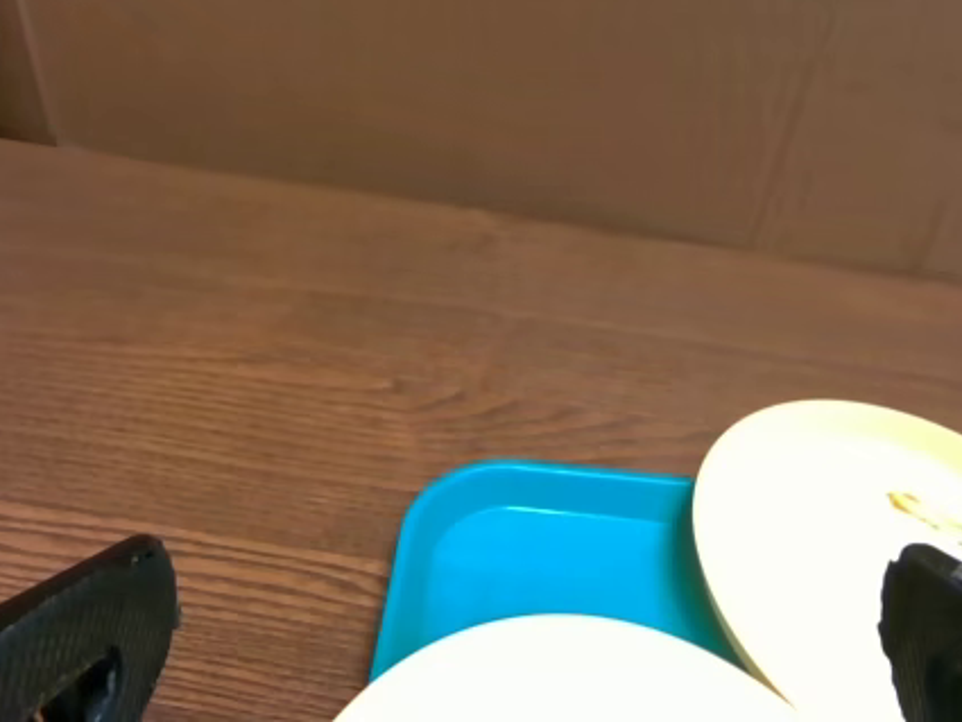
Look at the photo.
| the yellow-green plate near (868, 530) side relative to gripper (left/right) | right |
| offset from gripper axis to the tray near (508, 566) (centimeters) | left: 0.9, down: 15.2 |
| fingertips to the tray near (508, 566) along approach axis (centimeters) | 15.4 |
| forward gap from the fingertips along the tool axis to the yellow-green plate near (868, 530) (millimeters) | 177 |
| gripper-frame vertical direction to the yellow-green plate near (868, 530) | down |
